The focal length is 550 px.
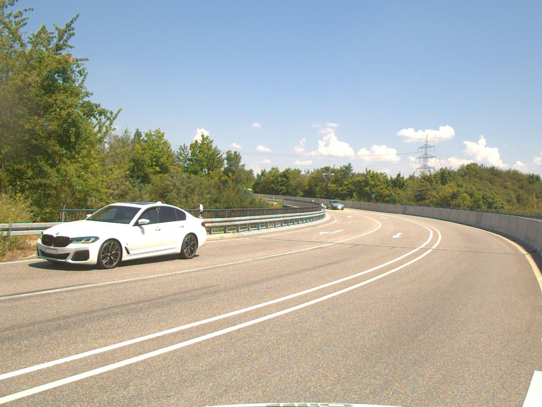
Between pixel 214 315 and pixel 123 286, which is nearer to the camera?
pixel 214 315

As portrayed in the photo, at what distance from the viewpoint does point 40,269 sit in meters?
12.7

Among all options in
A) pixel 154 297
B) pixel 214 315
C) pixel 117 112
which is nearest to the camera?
pixel 214 315

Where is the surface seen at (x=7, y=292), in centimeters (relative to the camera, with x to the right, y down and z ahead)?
(-456, 146, 956)

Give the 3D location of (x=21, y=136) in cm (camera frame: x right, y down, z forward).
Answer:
(-1008, -259, 2226)

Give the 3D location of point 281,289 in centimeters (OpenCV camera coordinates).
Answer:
(20, 155, 1036)

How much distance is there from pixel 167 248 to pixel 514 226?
2484 cm

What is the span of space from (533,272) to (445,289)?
498cm

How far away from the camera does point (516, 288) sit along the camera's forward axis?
11252 mm

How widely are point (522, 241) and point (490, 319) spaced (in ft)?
69.1

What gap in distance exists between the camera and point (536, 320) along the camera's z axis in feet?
26.3

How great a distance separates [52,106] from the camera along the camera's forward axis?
2254 centimetres

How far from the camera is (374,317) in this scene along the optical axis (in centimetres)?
792

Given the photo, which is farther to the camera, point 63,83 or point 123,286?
point 63,83

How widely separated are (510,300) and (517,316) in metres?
1.65

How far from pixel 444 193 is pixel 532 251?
55603mm

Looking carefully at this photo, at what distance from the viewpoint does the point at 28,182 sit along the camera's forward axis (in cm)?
2153

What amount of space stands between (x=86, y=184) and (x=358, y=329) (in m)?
18.0

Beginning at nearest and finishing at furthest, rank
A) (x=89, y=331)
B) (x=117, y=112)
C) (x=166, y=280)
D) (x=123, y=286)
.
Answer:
(x=89, y=331)
(x=123, y=286)
(x=166, y=280)
(x=117, y=112)

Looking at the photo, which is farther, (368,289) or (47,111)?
(47,111)

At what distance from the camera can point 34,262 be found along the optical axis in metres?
13.9

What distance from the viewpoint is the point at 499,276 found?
1342 cm

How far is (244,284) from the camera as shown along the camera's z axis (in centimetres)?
1102
